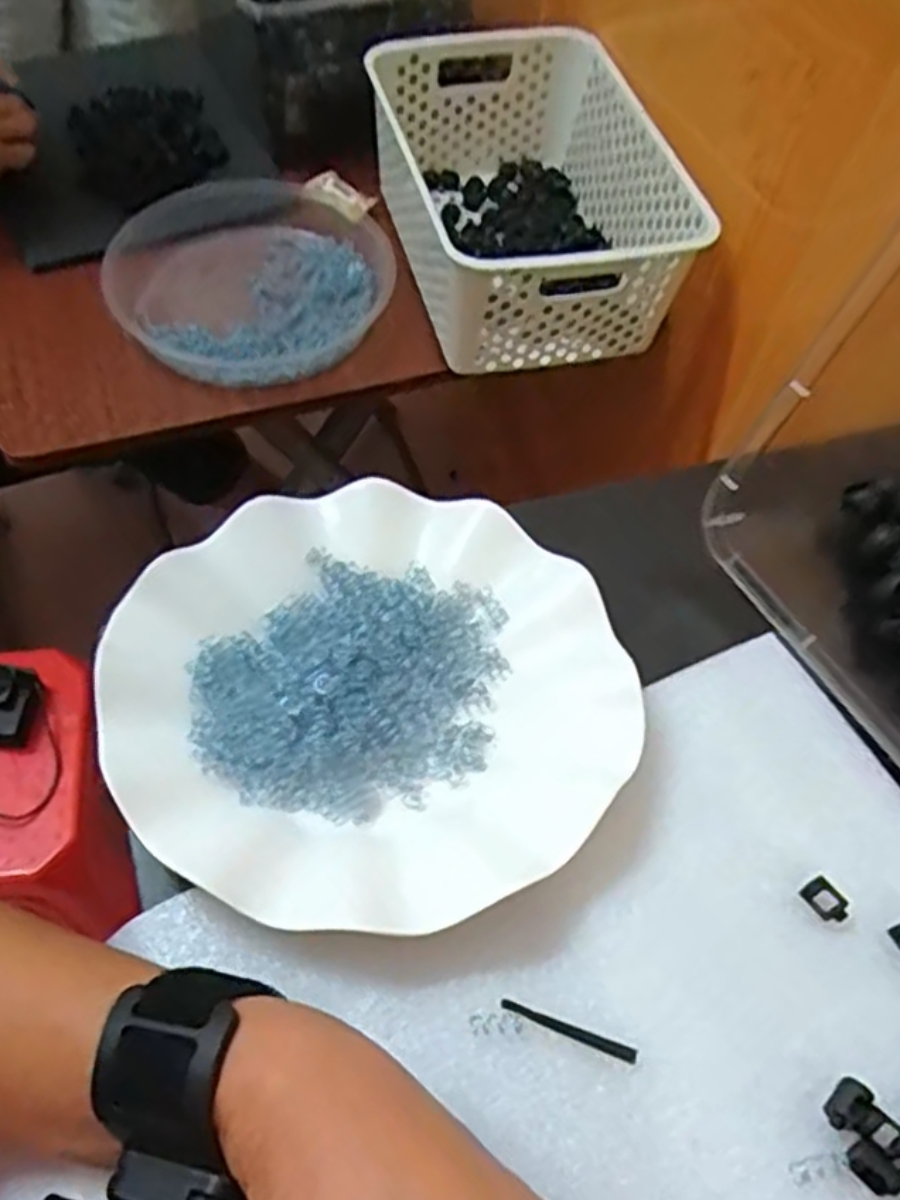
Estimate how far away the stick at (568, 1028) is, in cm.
27.9
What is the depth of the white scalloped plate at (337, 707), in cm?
32.9
